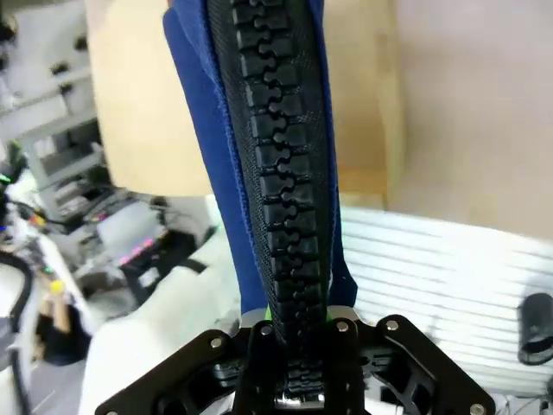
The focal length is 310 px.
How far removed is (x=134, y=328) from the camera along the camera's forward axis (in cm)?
36.5

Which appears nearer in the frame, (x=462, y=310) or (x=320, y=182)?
(x=320, y=182)

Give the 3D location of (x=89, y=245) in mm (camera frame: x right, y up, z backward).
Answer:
(-1325, -221, -1967)

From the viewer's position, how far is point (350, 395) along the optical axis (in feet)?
0.265

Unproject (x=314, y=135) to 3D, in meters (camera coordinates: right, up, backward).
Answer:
(0.009, 0.019, -0.074)

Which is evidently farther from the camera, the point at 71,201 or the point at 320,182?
the point at 71,201

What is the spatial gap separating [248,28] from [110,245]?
226.3cm

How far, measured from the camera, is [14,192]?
52.45 inches

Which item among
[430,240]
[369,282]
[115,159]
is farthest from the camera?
[369,282]

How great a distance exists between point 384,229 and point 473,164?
0.848ft

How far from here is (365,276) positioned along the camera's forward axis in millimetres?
571

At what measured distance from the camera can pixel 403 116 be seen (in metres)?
0.273

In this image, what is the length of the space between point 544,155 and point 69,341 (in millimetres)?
2824

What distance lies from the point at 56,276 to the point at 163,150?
217.8 cm

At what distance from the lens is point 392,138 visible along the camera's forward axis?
22.6 cm

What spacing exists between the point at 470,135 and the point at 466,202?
0.071 metres

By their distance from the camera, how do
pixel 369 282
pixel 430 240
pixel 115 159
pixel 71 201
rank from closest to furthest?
pixel 115 159, pixel 430 240, pixel 369 282, pixel 71 201

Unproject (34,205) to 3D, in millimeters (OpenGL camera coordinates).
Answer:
(-1395, 50, -1450)

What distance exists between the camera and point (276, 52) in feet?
0.212

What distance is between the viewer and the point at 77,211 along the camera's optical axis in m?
1.732

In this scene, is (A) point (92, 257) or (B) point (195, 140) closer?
(B) point (195, 140)

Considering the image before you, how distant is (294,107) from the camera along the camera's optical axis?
0.071m

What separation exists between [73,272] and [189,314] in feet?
6.100
